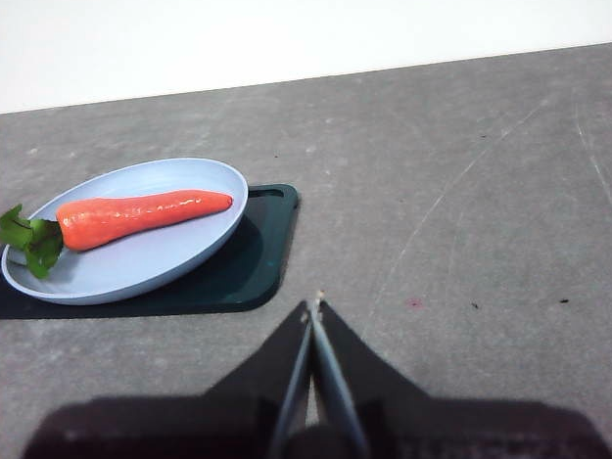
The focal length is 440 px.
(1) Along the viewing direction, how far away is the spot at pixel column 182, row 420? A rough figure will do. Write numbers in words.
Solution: Fifty-five millimetres
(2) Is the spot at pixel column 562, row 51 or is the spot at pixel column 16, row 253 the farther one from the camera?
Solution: The spot at pixel column 562, row 51
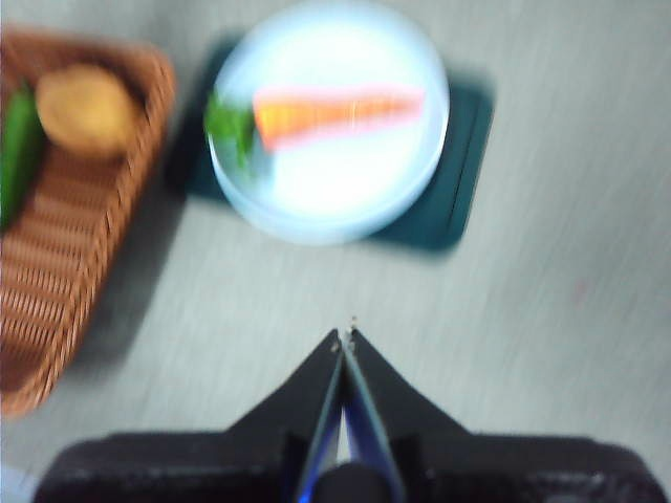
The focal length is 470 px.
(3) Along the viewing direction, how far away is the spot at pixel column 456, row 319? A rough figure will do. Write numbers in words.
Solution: Three hundred sixty-four millimetres
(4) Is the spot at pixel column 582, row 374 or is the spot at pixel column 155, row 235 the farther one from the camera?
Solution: The spot at pixel column 155, row 235
